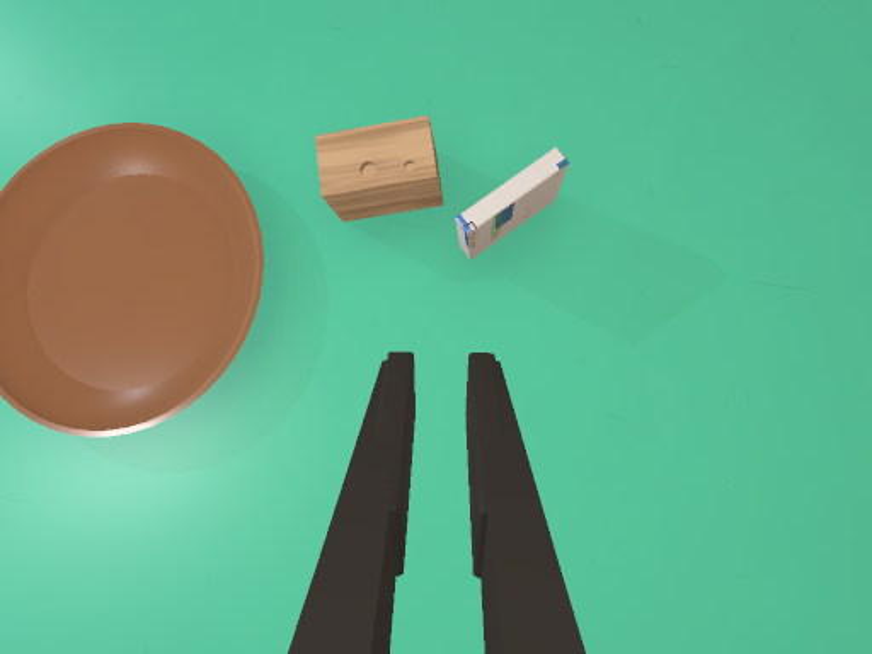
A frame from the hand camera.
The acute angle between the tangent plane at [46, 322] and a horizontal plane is 0°.
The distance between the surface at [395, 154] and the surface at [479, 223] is 6.7 cm.
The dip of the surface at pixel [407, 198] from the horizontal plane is 90°.
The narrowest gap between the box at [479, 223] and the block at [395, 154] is 2.9 cm.
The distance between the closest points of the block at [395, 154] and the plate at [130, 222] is 4.7 cm.
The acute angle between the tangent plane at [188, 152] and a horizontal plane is 39°.
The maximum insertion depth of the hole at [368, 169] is 0.4 cm.
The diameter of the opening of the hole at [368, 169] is 0.9 cm.
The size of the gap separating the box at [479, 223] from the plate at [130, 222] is 12.1 cm.
